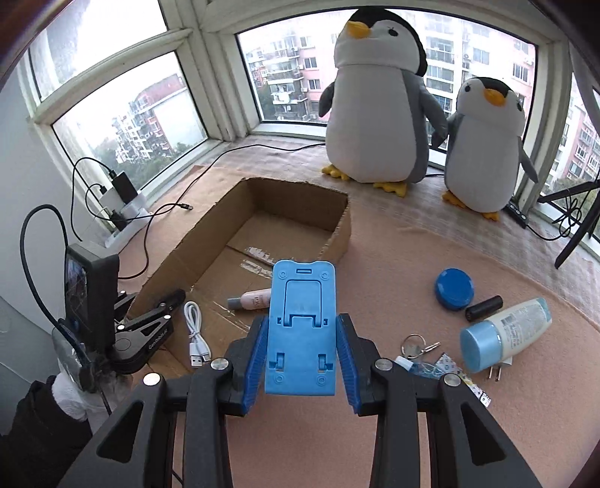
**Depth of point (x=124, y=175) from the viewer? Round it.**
about 36 cm

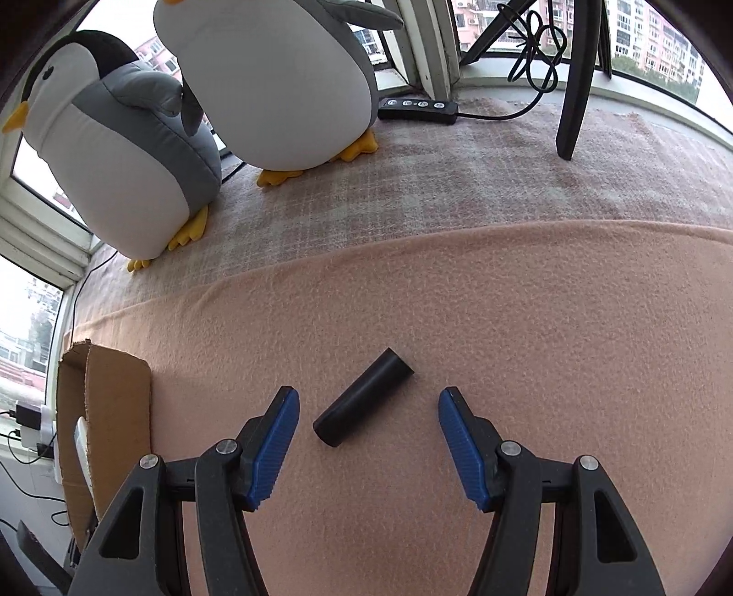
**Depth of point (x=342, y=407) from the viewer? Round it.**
about 12 cm

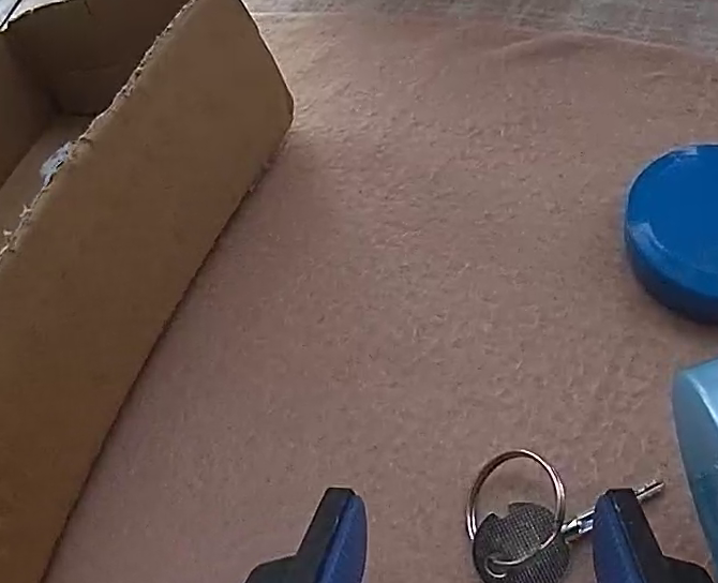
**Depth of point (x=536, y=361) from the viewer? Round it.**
about 15 cm

